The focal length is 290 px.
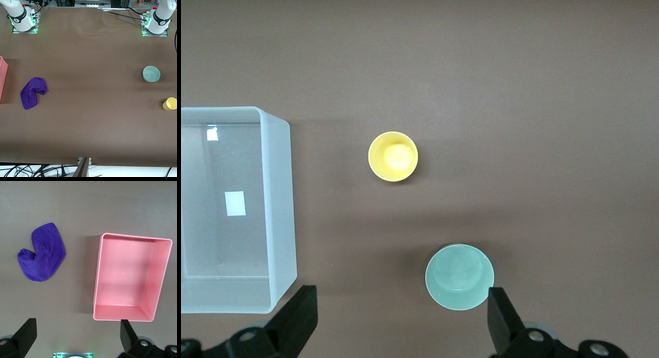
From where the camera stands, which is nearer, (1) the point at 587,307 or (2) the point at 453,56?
(2) the point at 453,56

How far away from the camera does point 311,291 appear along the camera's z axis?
0.144 metres

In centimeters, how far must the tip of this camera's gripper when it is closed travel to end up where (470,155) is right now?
38.9

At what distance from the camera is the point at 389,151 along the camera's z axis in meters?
0.523

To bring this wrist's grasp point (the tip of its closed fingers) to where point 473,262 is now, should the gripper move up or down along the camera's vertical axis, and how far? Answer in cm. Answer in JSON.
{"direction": "down", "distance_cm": 8.9}

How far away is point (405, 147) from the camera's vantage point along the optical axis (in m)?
0.521

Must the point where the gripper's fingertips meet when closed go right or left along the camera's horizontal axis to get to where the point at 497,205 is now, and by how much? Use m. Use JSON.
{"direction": "right", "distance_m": 0.148}

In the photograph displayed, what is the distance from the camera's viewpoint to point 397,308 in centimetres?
55.8

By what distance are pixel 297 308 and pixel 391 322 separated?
1.600ft

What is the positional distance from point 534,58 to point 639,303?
0.500 m

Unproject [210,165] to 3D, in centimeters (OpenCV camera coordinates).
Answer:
(-39.4, -3.0, 53.3)

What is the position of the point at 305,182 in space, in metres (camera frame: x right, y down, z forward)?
(-0.217, 0.000, 0.535)

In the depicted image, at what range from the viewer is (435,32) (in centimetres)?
50.3

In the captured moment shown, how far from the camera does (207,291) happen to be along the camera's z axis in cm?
50.8

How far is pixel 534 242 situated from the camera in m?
0.539

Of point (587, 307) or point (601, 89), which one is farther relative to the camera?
point (587, 307)

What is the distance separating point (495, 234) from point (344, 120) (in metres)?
0.348

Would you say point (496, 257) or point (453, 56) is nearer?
point (453, 56)

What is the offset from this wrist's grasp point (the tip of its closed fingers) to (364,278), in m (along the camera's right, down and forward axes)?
(-0.101, 0.122, 0.388)

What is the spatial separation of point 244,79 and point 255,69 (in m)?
0.027

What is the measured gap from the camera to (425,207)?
53.6cm

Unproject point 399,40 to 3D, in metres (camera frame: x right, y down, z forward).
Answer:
(-0.040, -0.250, 0.506)

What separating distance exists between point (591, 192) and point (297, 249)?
55.7cm

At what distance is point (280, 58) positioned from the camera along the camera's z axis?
513 mm

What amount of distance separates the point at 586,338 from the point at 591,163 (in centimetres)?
34.0
